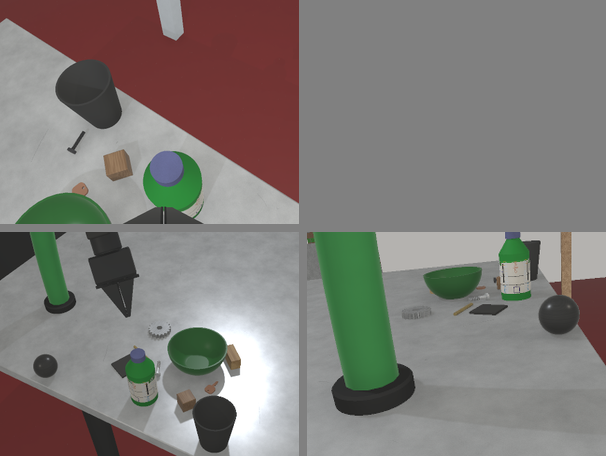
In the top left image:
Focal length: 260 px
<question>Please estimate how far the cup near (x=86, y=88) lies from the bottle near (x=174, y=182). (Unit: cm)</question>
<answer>24.6 centimetres</answer>
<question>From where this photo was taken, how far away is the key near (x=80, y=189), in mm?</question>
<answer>375 millimetres</answer>
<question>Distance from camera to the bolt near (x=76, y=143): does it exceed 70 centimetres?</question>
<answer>No</answer>
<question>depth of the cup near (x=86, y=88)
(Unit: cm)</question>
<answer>41.5 centimetres</answer>
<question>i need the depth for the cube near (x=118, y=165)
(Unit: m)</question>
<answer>0.352 metres</answer>
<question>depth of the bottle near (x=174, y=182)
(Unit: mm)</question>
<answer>227 millimetres</answer>
